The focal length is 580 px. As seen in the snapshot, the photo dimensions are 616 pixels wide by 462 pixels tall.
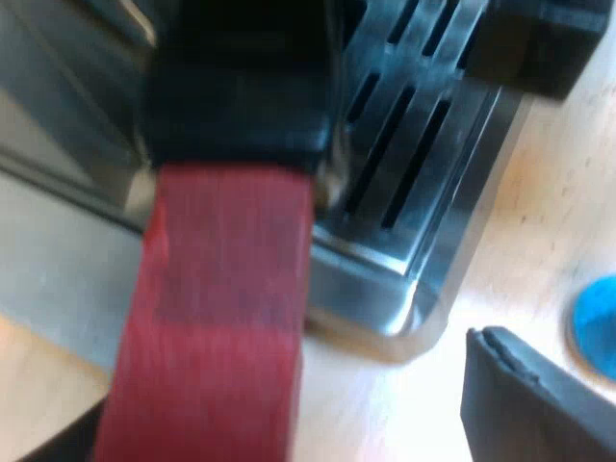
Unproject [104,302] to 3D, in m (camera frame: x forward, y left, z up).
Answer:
(0.221, 0.079, -0.021)

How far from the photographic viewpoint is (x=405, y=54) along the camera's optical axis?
0.804 ft

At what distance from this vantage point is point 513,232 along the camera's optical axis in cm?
27.8

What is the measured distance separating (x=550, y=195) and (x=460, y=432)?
0.397 feet

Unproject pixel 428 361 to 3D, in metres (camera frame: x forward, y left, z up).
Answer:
(0.260, -0.050, -0.051)

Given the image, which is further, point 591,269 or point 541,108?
point 541,108

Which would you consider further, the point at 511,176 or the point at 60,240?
the point at 511,176

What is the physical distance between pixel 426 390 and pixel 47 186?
0.180m

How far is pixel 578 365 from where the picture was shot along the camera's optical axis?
0.840 feet

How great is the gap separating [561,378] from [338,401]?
17.3 cm

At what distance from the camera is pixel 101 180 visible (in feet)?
0.713

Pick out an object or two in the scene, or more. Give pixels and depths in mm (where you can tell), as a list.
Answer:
- light wooden table (511, 249): 276 mm
- blue tamper (598, 322): 248 mm
- dark block (544, 38)
- espresso machine (58, 115): 186 mm

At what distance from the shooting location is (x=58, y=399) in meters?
0.260

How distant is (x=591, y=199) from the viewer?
0.283 m

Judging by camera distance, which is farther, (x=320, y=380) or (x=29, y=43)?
(x=320, y=380)

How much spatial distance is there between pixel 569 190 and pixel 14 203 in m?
0.248

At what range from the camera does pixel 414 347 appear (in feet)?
0.766

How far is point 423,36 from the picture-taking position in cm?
24.8
